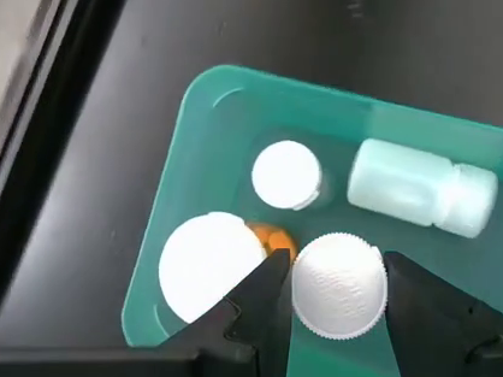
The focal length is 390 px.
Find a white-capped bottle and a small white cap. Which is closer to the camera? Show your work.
White-capped bottle: pixel (337, 284), depth ≈ 9.4 cm
Small white cap: pixel (284, 175), depth ≈ 14.9 cm
Compare the depths: 9.4 < 14.9
Closer to the camera: white-capped bottle
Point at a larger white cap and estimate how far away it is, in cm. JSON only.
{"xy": [203, 261], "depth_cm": 14.6}
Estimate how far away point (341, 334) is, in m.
0.092
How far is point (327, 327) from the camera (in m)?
0.093
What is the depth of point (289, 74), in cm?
21.5
